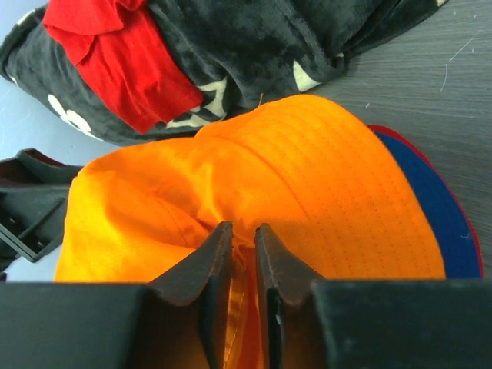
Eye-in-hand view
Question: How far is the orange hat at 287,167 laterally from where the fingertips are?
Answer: right by 23 mm

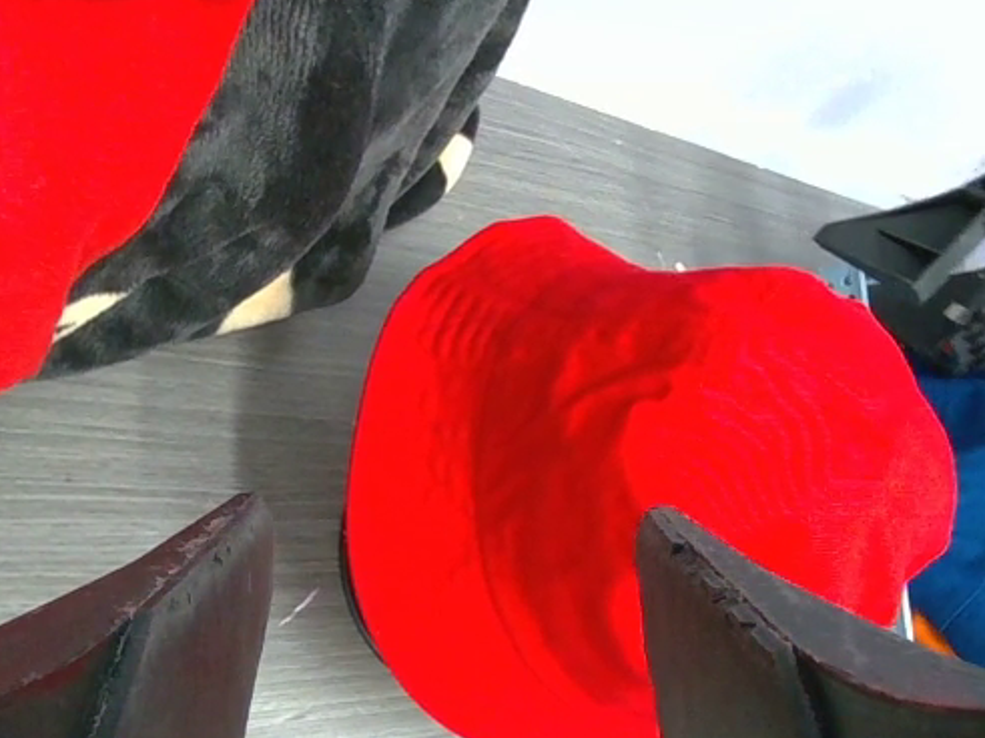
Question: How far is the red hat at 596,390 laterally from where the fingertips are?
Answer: right by 44 mm

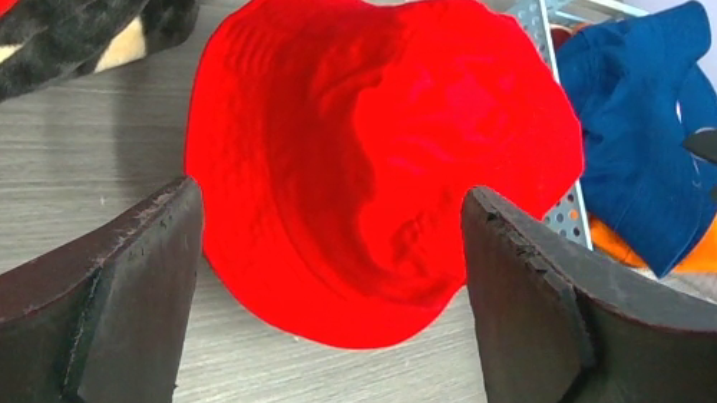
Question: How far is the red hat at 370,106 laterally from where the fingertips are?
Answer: right by 17 mm

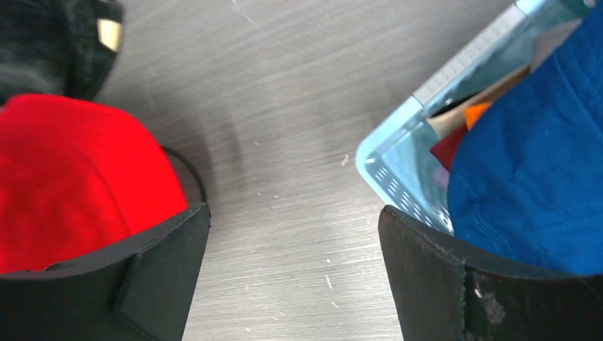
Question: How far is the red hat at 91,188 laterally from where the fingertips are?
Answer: left by 155 mm

